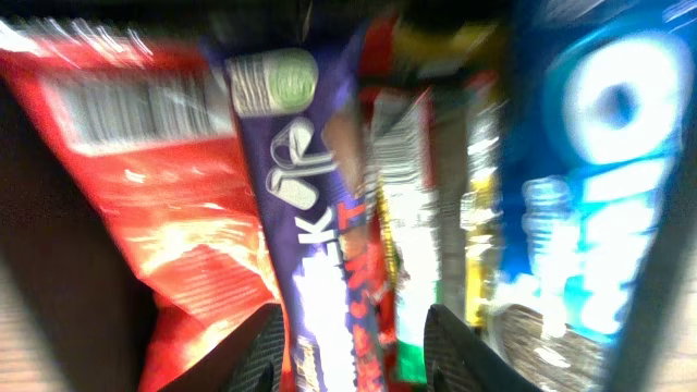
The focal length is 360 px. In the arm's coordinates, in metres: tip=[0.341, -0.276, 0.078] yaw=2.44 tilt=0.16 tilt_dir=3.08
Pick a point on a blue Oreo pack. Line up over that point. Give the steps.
Blue Oreo pack: pixel (606, 58)
Where the gripper would land: (346, 309)
Gap right in the picture ≈ 0.062 m
Gap up in the picture ≈ 0.067 m
Picture right, in the arm's axes = (cos(yaw), sin(yaw)) = (cos(2.44), sin(2.44)) = (-0.764, 0.645)
Picture up, in the arm's axes = (-sin(yaw), cos(yaw)) = (-0.645, -0.764)
Move = gap right × picture right + gap up × picture up = 0.062 × (-0.764, 0.645) + 0.067 × (-0.645, -0.764) = (-0.091, -0.011) m
Target = tip + move = (0.341, -0.276) + (-0.091, -0.011) = (0.250, -0.287) m
Distance to move = √((-0.091)² + (-0.011)²) = 0.092 m
Lined up before moving (within 0.02 m)? 0.092 ≥ 0.02, so no
